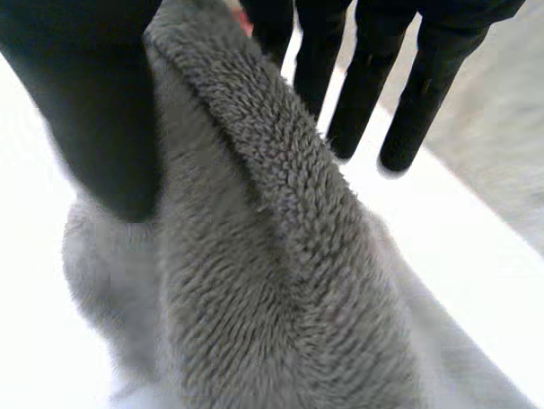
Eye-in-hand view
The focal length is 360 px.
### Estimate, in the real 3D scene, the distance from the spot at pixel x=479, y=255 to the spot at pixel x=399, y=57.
roughly 384 mm

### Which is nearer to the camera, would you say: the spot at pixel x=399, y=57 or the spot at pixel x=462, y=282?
the spot at pixel x=462, y=282

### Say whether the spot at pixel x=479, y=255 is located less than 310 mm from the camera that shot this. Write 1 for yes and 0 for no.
0

